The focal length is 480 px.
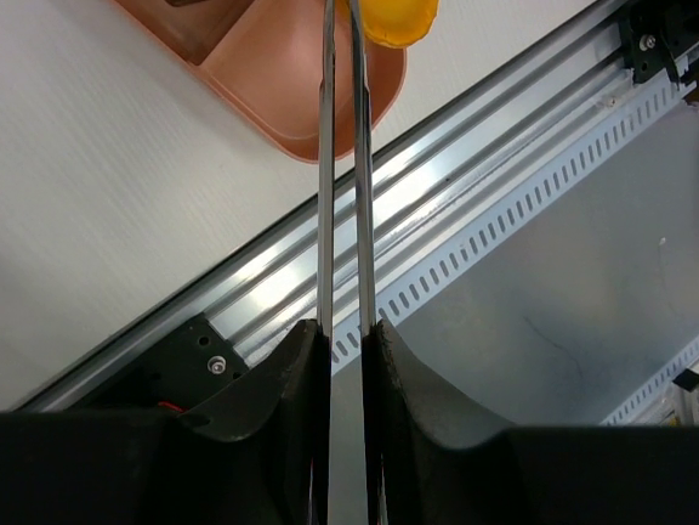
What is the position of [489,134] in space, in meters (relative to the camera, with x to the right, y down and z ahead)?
(0.112, -0.103, 0.383)

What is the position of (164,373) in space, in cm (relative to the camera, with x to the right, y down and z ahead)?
(-13.0, 7.8, 32.7)

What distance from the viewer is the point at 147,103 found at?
0.27m

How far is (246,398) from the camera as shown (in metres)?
0.09

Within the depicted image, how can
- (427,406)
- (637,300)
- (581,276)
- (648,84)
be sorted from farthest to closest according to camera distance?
(637,300) > (581,276) > (648,84) > (427,406)

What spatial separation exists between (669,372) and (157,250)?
672 mm

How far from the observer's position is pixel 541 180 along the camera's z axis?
0.42 m

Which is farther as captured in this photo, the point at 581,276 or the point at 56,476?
the point at 581,276

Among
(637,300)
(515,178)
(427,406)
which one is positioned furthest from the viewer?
(637,300)

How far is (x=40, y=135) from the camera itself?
0.25 meters

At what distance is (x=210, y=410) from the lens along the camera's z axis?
0.08 m

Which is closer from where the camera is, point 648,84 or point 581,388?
point 648,84

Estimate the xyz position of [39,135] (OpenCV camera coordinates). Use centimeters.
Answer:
(-16.9, -6.9, 25.4)

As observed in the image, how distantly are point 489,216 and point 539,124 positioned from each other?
87 mm

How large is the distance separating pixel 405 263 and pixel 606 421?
1.358 ft

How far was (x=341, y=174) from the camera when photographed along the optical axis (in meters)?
0.34

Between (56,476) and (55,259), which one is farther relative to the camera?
(55,259)

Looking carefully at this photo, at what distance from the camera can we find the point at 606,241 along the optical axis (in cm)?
49.0

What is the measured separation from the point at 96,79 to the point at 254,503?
26.9 centimetres

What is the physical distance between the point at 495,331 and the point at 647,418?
0.37 metres

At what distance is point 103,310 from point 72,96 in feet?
0.43

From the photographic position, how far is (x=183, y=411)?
13.22 inches

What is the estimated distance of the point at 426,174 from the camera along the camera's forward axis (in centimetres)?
37.1
